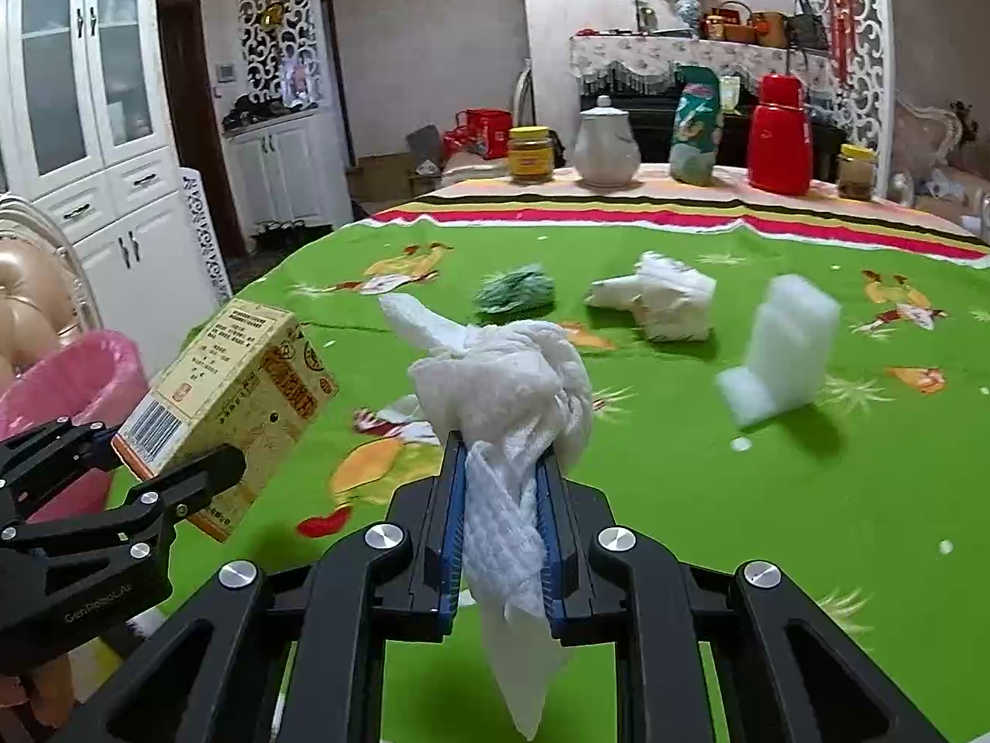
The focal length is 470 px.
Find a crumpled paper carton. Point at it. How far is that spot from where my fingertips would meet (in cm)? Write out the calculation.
Where the fingertips would meet: at (502, 462), depth ≈ 12.9 cm
Crumpled paper carton: at (671, 298), depth ≈ 35.7 cm
Ahead = object depth - fingertip depth = 35.7 - 12.9 = 22.8 cm
Right of the fingertips ≈ 13.6 cm
Down from the fingertips ≈ -6.3 cm
Straight-line distance = √(ahead² + right² + down²) = √(22.8² + 13.6² + (-6.3)²) = 27.3 cm
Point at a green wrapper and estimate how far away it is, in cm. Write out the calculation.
Pixel: (515, 290)
Opposite edges: (474, 299), (553, 282)
Size in the image = √((553 - 474)² + (299 - 282)²) = 81 px
Real size ≈ 7.4 cm
Depth = focal length · real size / size in the image = 470 · 7.4 / 81 = 42.9 cm
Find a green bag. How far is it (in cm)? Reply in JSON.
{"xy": [695, 129], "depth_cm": 78.2}
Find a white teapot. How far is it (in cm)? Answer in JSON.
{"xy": [606, 140], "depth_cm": 77.9}
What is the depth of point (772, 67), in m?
1.997
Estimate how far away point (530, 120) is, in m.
2.779
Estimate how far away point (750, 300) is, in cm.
41.9
